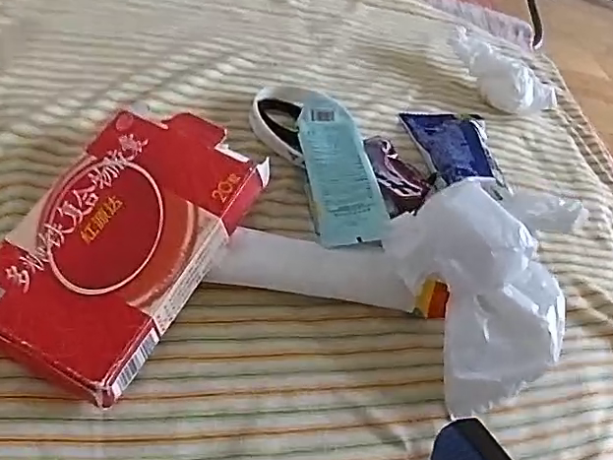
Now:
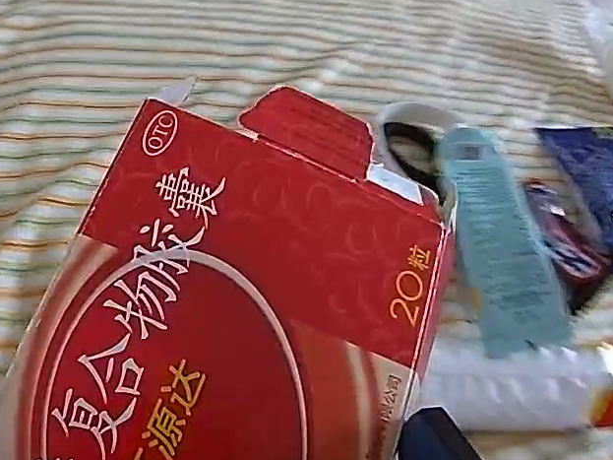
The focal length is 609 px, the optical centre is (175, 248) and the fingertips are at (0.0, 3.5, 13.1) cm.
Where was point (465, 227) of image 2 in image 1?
[312, 163]
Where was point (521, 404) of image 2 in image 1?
[354, 280]
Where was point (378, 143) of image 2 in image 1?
[254, 109]
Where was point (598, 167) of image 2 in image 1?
[446, 137]
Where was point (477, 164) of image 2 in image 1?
[329, 123]
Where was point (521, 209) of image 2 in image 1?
[361, 152]
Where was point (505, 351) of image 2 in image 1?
[339, 243]
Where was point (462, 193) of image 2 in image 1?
[313, 142]
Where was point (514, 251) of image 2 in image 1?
[350, 178]
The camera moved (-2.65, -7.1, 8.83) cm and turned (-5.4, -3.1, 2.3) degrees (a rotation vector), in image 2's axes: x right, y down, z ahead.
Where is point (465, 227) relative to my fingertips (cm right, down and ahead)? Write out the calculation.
In image 1: (312, 163)
Lens distortion: noticeable, but triangulation still works here
Corrected for the turn = (312, 163) rotated by (5.4, 3.1, -2.3) degrees = (345, 96)
Shift in y = 96 - 227 = -131 px
Pixels from centre = 96 - 248 = -152 px
Depth = (focal length × move down - pixels from centre × move ahead) / shift = (609 × (-7.1) - (-152) × 8.83) / (-131) = (-4323.9 - (-1342.16)) / (-131) = -2981.74 / (-131) = 22.8 cm
Right of the camera ≈ 11.8 cm
Down from the camera ≈ -0.8 cm
Offset = (right, down, depth) - fingertips = (11.8, -0.8, 22.8) - (0.0, 3.5, 13.1) = (11.8, -4.3, 9.7) cm
Between the fingers? no
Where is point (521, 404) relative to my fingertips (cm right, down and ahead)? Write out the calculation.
In image 1: (354, 280)
Lens distortion: too large to triangulate
Estimated depth ≈ 19.0 cm
Right of the camera ≈ 12.5 cm
Down from the camera ≈ 5.7 cm
Offset = (right, down, depth) - fingertips = (12.5, 5.7, 19.0) - (0.0, 3.5, 13.1) = (12.5, 2.2, 5.9) cm
Between the fingers? no
